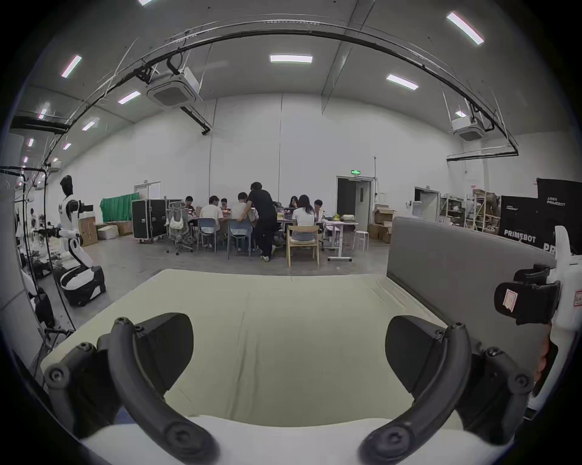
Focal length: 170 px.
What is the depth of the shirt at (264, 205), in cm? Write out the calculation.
True size ≈ 62.3 cm
Endpoints: (254, 190), (273, 219)
Size in pixels = √((273 − 254)² + (219 − 190)²) = 35 px
Depth = focal length × true size ÷ size in pixels = 170 × 62.3 ÷ 35 = 302.6 cm
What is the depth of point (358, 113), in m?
5.42
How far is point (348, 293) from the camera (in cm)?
106.1
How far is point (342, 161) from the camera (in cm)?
575.1
